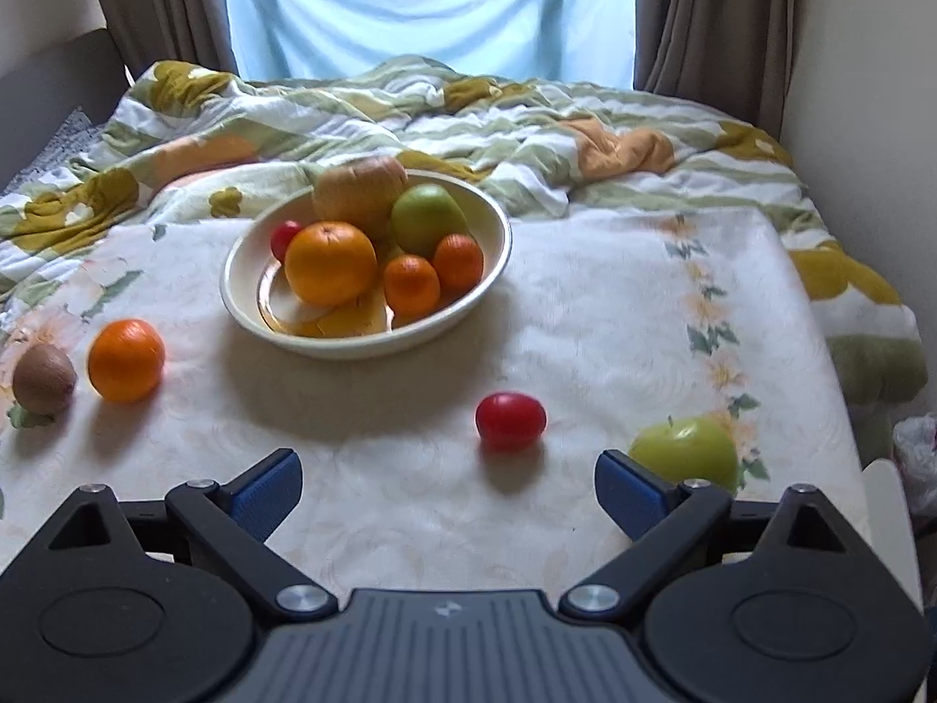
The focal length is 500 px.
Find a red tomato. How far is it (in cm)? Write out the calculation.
Pixel: (511, 419)
Endpoints: (476, 421), (546, 421)
Size in pixels = 546 - 476 = 70 px
Real size ~ 3.4 cm
Distance = focal length * real size / size in pixels = 500 * 3.4 / 70 = 24.3 cm
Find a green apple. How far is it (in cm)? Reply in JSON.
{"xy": [684, 449], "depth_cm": 18.0}
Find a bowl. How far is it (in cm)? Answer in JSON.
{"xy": [252, 281], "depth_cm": 33.0}
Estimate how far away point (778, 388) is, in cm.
24.4
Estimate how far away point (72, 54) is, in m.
1.03
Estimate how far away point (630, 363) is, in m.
0.27
